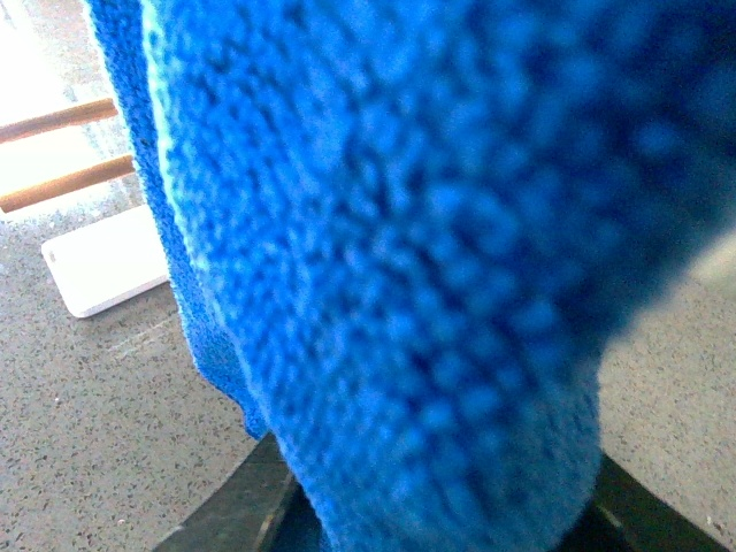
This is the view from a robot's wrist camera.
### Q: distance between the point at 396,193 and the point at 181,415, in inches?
12.7 inches

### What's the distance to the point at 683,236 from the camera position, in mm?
48 millimeters

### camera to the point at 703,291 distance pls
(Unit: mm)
411 millimeters

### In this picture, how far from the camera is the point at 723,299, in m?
0.405 meters

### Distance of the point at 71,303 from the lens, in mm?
386 millimeters

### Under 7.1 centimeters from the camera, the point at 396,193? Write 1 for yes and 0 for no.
1

